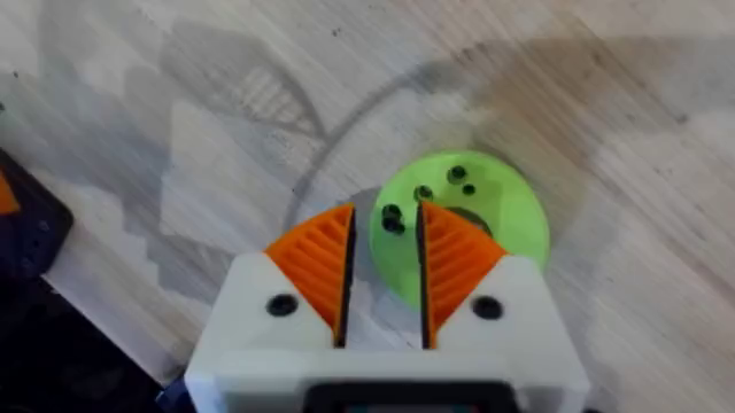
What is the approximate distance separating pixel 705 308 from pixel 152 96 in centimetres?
31.9

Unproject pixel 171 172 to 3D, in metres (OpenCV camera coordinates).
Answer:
(-0.125, -0.017, 0.261)

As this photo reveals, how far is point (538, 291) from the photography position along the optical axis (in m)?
0.146

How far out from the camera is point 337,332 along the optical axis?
0.457 ft

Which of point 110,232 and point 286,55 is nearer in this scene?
point 286,55

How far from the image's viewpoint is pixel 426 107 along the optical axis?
0.213 meters

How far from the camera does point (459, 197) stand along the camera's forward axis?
0.201m

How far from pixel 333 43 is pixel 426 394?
0.573ft

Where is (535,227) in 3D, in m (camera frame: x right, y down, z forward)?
(0.076, 0.013, 0.196)

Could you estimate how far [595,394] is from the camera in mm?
231

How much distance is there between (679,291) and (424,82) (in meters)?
0.163

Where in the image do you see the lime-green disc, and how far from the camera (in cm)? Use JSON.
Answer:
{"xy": [494, 212], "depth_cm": 19.9}

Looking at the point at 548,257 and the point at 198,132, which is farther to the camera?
the point at 198,132

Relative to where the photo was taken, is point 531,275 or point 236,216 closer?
point 531,275

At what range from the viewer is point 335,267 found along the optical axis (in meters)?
0.167

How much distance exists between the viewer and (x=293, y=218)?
24.8 centimetres

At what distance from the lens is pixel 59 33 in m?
0.256

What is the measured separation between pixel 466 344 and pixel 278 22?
184mm
